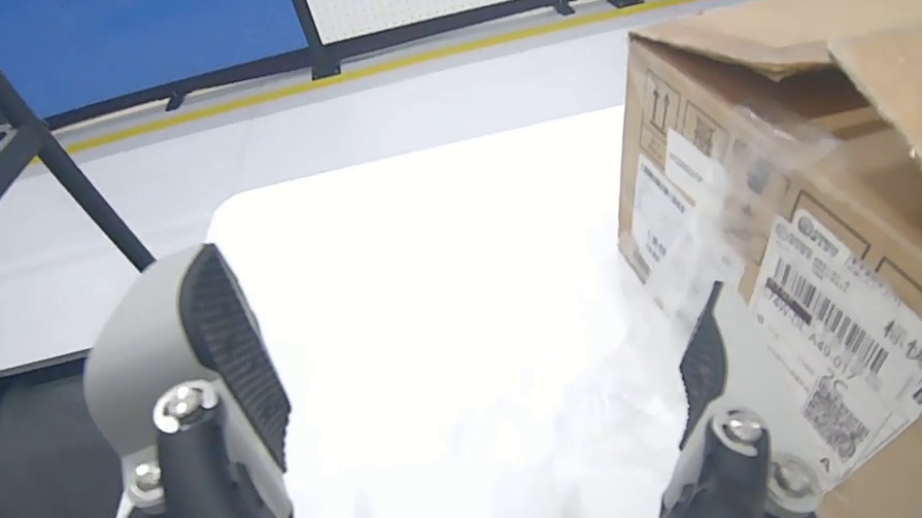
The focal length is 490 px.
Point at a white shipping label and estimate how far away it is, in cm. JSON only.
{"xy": [863, 364], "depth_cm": 17.0}
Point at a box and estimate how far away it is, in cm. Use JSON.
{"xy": [887, 157], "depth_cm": 16.6}
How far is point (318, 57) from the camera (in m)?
2.29
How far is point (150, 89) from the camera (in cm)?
220.8
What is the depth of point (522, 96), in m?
1.88
